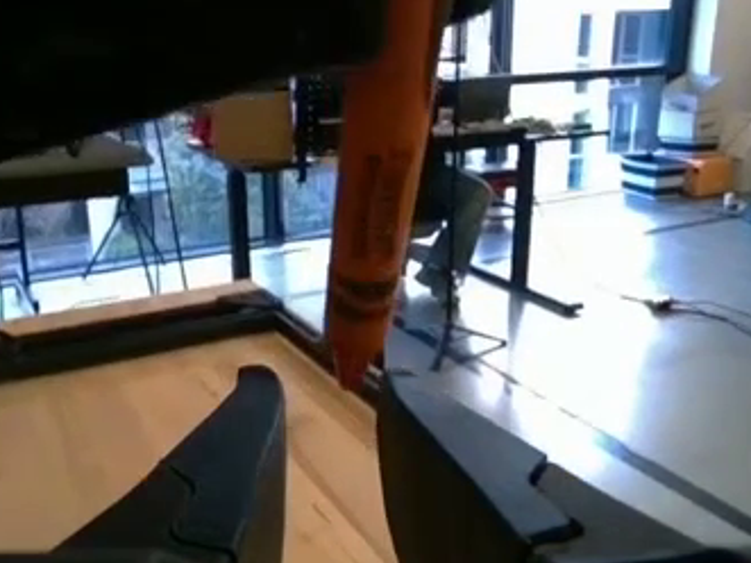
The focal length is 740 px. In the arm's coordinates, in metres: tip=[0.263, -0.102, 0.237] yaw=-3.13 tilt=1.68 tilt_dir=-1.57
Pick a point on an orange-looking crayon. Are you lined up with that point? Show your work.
Orange-looking crayon: at (389, 135)
Going straight down, the gripper lands: below the image
Error right in the image: about 0.002 m
Error up in the image: about -0.030 m (measured parallel to the ground, though from here the point appears above the landing spot)
Image right, in the arm's axes = (cos(yaw), sin(yaw)) = (cos(-3.13), sin(-3.13)) = (-1.000, -0.012)
Image up, in the arm's axes = (-sin(yaw), cos(yaw)) = (0.012, -1.000)
Move = error right * image right + error up * image up = 0.002 * (-1.000, -0.012) + (-0.030) * (0.012, -1.000) = (-0.002, 0.030) m
Goal = tip + move = (0.263, -0.102) + (-0.002, 0.030) = (0.261, -0.072) m
Length of the move = sqrt((-0.002)^2 + 0.030^2) = 0.030 m
Lined up (within 0.02 m)? 0.030 >= 0.02, so no
